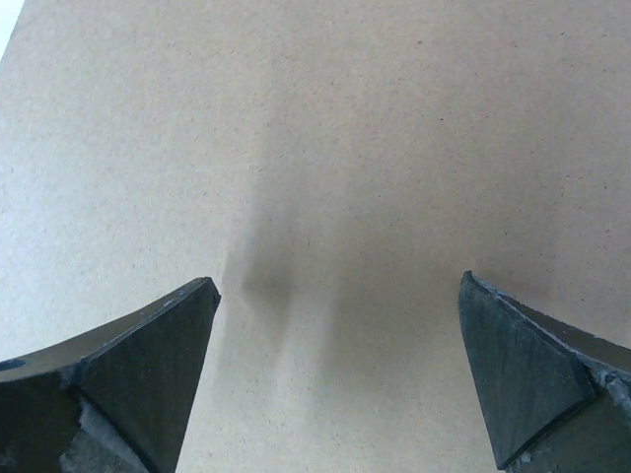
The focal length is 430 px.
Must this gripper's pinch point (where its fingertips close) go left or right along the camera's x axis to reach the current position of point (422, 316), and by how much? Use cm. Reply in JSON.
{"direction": "right", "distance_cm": 3.3}

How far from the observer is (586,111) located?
14.0 cm

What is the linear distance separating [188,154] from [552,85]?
133mm

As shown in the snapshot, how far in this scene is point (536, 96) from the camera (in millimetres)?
142

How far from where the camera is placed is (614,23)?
14.4 cm

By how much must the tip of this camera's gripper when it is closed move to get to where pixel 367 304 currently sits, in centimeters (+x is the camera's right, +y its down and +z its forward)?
(1.3, 0.8, 1.0)

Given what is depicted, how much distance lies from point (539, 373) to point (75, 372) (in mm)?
88

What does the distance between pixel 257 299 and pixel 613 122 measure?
142 mm

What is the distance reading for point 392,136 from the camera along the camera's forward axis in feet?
0.502

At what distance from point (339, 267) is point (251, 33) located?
9.2 cm

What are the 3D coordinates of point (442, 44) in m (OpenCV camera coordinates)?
(0.045, -0.068, 0.149)

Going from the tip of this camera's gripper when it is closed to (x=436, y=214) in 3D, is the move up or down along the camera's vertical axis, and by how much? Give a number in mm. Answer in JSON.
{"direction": "up", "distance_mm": 25}

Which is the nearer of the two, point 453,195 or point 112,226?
point 453,195

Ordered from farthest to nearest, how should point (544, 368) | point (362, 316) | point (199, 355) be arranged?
point (362, 316)
point (199, 355)
point (544, 368)

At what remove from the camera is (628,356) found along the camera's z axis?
0.247ft

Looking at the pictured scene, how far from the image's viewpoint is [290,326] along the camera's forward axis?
16.5cm

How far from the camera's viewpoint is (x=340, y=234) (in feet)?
0.523

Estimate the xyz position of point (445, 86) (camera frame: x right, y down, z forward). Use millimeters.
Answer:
(46, -54, 149)

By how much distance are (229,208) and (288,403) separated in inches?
3.12

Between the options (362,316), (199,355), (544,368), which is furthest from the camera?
(362,316)

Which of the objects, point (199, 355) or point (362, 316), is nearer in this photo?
point (199, 355)

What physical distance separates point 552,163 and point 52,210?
0.191m

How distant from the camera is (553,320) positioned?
0.320 feet

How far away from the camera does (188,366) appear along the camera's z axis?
125 millimetres

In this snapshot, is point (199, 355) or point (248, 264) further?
point (248, 264)

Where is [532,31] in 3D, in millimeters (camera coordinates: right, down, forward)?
(76, -71, 143)

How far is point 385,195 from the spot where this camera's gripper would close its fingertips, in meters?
0.038
